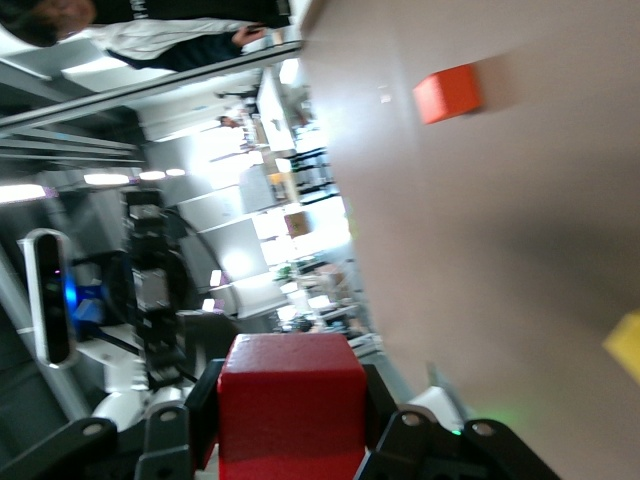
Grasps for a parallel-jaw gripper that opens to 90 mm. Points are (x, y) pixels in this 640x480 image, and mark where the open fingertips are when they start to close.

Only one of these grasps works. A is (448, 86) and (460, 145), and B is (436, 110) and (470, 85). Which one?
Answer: B

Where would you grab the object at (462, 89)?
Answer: [[443, 65], [458, 123]]

